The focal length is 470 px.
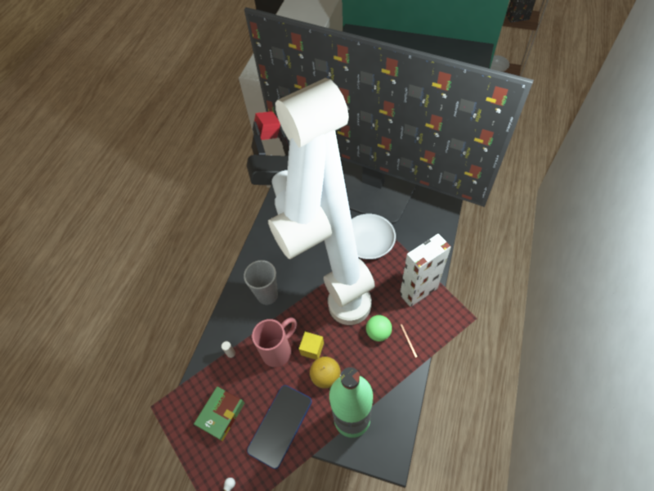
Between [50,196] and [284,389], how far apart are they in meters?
1.841

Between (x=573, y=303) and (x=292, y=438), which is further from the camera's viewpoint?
(x=573, y=303)

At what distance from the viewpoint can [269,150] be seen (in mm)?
1988

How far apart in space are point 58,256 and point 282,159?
163.7 centimetres

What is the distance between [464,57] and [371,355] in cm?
106.4

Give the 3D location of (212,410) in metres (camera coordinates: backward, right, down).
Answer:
(-0.988, -0.238, 0.343)

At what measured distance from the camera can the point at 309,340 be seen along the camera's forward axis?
3.419ft

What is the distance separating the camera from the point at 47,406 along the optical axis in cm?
174.8

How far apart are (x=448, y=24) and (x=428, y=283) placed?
3.252 ft

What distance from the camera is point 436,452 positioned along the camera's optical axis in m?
1.593

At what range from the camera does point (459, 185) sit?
1.119 meters

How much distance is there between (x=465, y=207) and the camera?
210.8cm

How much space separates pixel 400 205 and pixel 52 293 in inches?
61.79

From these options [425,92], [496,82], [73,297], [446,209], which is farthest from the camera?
[73,297]

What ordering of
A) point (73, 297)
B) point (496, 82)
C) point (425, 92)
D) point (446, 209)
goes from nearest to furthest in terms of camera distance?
point (496, 82)
point (425, 92)
point (446, 209)
point (73, 297)

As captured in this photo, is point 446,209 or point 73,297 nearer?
point 446,209

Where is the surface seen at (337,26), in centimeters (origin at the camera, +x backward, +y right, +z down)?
(-197.1, 4.2, -90.9)

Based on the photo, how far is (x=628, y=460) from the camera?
0.835m

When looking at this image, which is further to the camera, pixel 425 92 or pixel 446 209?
pixel 446 209

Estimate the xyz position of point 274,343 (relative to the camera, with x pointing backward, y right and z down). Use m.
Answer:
(-1.081, -0.120, 0.223)

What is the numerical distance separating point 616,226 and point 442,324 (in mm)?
484

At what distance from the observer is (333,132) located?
2.391ft

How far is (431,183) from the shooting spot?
45.71 inches
